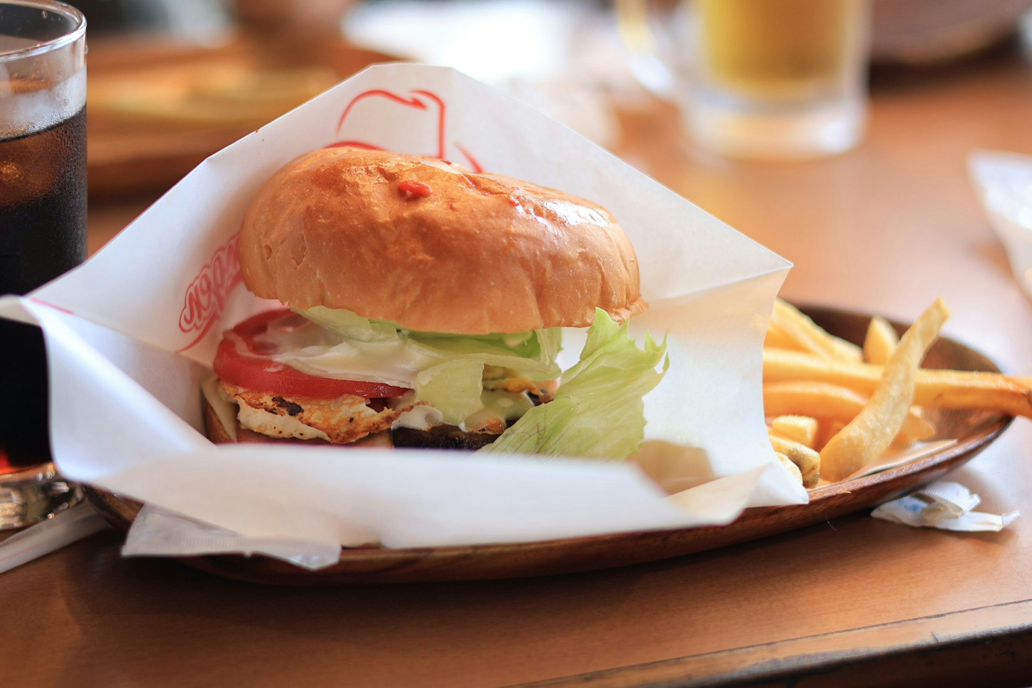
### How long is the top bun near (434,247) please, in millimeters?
107 millimeters.

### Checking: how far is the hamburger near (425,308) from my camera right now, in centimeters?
38.2 centimeters.

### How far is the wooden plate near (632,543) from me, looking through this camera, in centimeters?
36.9 centimeters.

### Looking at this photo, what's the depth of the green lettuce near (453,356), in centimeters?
40.6 centimeters.

